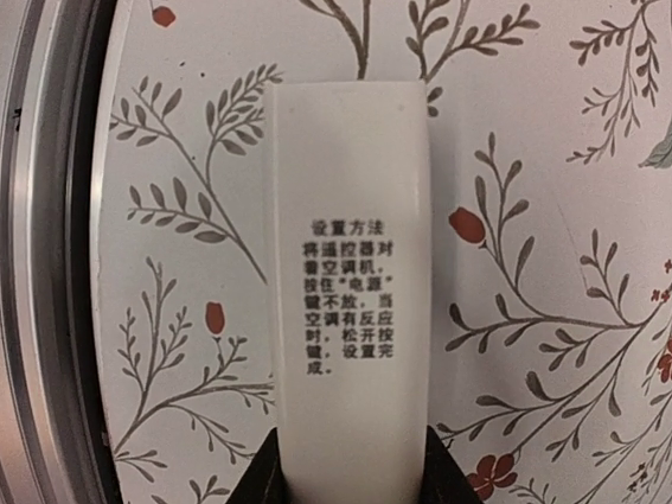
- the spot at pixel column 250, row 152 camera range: 9.9 centimeters
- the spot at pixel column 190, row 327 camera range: 10.4 centimeters
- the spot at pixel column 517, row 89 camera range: 9.6 centimeters
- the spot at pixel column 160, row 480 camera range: 10.9 centimeters
